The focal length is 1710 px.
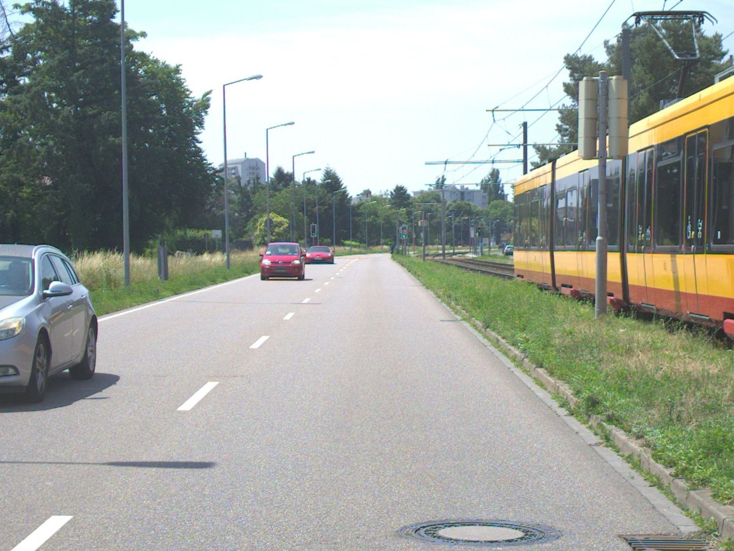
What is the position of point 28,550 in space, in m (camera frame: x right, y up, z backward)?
(-1.70, -1.37, -8.58)

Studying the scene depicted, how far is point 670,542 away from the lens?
29.2ft

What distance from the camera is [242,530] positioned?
9258mm

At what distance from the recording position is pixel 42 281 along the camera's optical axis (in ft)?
59.8

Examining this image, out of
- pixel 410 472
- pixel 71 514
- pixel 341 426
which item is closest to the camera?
pixel 71 514

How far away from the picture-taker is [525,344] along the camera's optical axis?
76.3 feet

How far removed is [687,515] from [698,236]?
13277mm

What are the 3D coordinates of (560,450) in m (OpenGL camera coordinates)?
(1.45, -1.31, -12.80)

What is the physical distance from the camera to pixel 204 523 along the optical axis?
937cm

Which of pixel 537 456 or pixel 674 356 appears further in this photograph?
pixel 674 356

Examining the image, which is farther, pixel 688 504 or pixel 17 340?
pixel 17 340

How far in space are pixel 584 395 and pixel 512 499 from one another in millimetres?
5916

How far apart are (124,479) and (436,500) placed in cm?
217

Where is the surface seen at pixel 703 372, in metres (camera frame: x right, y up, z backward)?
(3.18, -0.92, -16.08)

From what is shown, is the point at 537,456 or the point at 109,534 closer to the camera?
the point at 109,534

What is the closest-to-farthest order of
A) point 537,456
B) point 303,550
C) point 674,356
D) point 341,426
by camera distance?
point 303,550 → point 537,456 → point 341,426 → point 674,356

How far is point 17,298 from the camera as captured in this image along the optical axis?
55.9 ft

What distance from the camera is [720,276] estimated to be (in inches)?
838

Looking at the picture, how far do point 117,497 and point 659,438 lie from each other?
4.00 meters

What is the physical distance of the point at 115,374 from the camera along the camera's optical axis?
1950cm

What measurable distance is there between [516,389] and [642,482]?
278 inches

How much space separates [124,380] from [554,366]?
15.8 ft

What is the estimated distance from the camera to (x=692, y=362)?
1732 centimetres
